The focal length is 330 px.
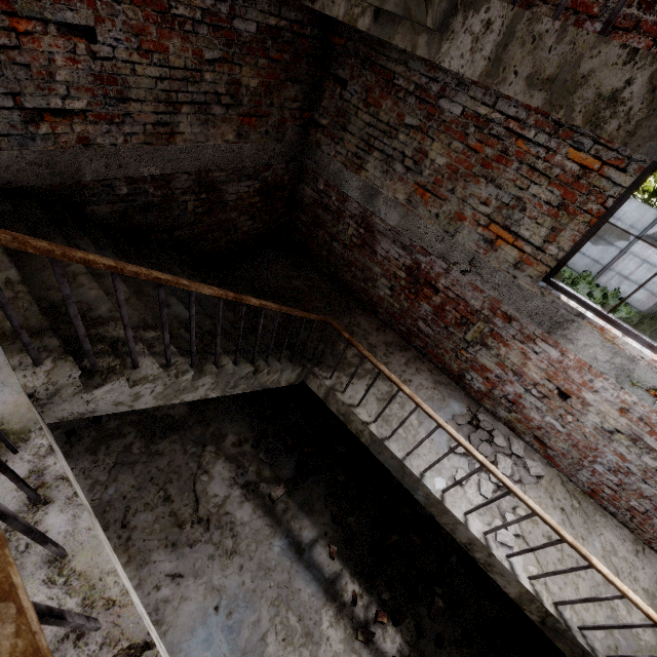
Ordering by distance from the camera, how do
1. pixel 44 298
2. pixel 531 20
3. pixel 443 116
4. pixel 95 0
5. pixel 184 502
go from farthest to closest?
pixel 184 502 > pixel 443 116 > pixel 95 0 > pixel 44 298 > pixel 531 20

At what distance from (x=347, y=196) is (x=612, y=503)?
5.08 metres

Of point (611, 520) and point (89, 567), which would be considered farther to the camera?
point (611, 520)

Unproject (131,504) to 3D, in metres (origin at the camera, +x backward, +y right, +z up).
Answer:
(-4.21, -2.52, -2.26)

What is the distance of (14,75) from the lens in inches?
97.2

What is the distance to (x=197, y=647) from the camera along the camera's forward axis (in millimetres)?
3529

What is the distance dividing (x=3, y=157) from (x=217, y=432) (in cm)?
400

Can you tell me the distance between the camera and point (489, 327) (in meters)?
4.06

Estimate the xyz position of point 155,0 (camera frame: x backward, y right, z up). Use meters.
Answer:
(-2.74, -1.44, 2.74)

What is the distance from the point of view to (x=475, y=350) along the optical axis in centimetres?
430

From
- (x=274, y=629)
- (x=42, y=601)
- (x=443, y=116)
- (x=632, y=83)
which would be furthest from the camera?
(x=274, y=629)

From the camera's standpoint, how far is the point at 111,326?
225 centimetres

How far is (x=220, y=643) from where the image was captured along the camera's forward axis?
3.60 metres

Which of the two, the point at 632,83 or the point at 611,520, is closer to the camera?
the point at 632,83

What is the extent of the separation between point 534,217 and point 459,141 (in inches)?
44.1

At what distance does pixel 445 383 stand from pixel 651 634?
3004 mm

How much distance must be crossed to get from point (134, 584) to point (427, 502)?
343 centimetres

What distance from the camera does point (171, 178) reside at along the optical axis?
382 cm

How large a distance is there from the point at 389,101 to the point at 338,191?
1307mm

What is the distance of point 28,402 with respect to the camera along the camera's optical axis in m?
1.48

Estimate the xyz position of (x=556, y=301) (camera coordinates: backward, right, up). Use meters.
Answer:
(-3.45, 2.40, 0.29)

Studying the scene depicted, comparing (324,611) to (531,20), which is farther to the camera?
(324,611)

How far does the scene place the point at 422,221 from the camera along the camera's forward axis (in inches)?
162
